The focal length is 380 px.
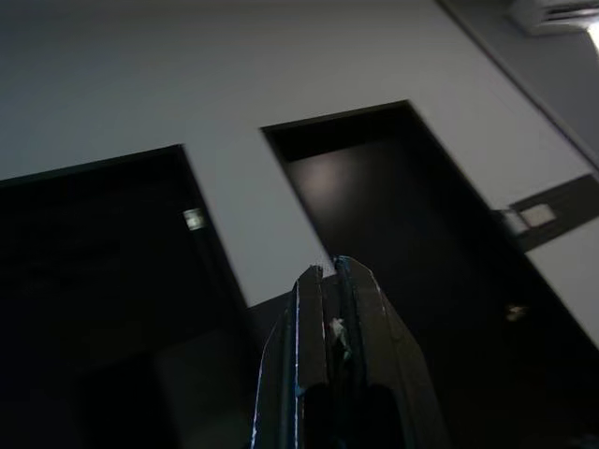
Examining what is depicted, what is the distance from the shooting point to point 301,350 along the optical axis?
7.6 centimetres

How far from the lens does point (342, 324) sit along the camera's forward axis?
8.4 cm

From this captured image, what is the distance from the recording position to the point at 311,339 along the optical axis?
0.256 feet

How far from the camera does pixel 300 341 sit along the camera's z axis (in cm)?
7.7
